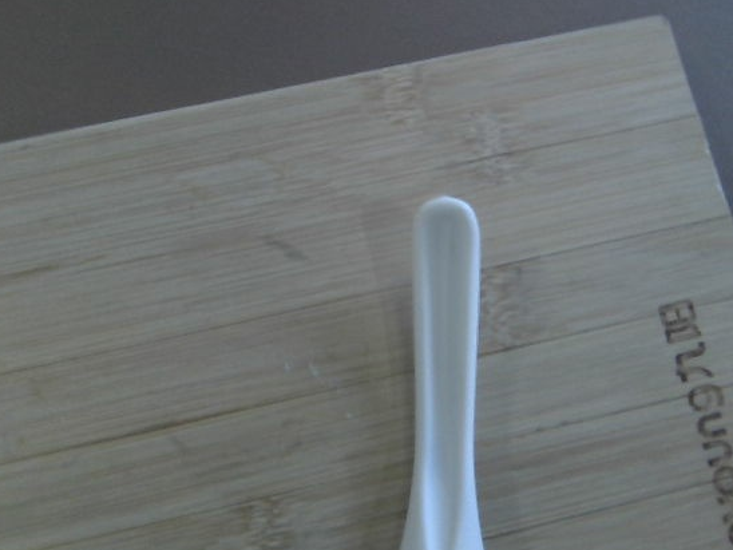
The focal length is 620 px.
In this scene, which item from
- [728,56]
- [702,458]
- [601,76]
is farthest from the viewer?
[728,56]

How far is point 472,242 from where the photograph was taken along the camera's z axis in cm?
16.2

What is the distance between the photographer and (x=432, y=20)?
211 mm

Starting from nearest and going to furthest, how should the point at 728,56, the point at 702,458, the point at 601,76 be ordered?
the point at 702,458 < the point at 601,76 < the point at 728,56

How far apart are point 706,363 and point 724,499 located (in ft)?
0.119

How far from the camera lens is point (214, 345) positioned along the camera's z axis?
170 millimetres

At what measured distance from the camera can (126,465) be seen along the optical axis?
0.535 feet

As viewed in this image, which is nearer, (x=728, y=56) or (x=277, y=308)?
(x=277, y=308)

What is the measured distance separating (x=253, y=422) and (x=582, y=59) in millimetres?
145

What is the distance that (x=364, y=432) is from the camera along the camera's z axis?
0.165 m

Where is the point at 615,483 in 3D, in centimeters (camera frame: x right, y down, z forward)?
(6.6, 5.5, 16.2)

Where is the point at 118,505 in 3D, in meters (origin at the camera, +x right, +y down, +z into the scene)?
(-0.063, 0.059, 0.161)

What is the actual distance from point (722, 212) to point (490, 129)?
0.240 feet

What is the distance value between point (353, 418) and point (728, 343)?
0.107 metres

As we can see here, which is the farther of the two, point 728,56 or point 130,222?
point 728,56

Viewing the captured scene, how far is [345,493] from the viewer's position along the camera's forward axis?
16.2 cm

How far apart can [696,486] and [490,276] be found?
0.078 meters

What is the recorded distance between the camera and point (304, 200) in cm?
17.8

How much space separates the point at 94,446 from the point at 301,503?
0.183 feet

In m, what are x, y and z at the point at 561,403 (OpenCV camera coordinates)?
(0.053, 0.035, 0.167)

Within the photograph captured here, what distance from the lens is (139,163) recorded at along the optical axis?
0.181 metres

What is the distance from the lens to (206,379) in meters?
0.168
